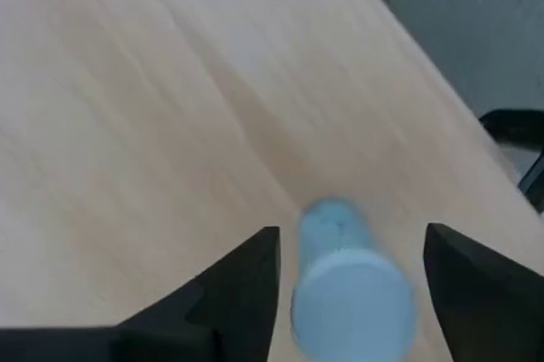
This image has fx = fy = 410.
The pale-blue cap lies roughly 3.0 centimeters from the fingertips.
